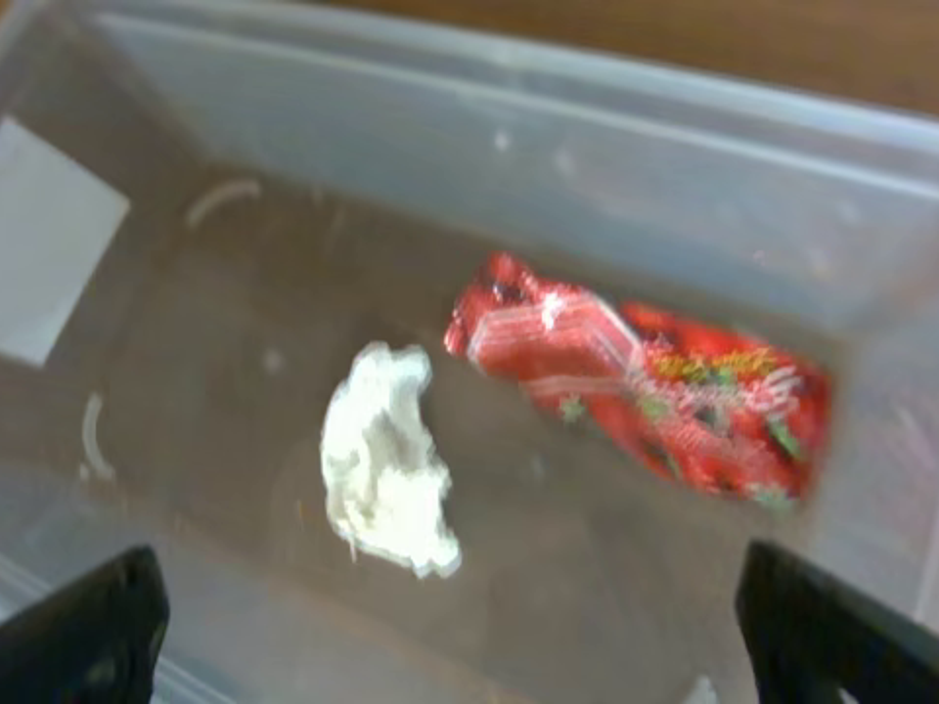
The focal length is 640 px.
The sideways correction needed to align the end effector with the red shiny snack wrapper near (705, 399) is 9 centimetres to the right.
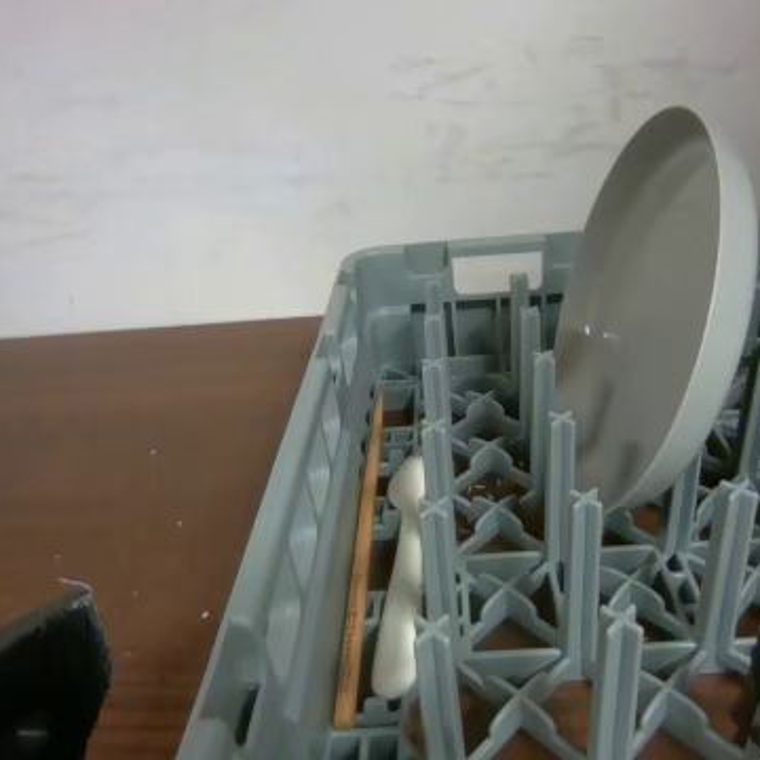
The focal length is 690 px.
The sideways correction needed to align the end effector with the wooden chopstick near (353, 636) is 3 centimetres to the left.
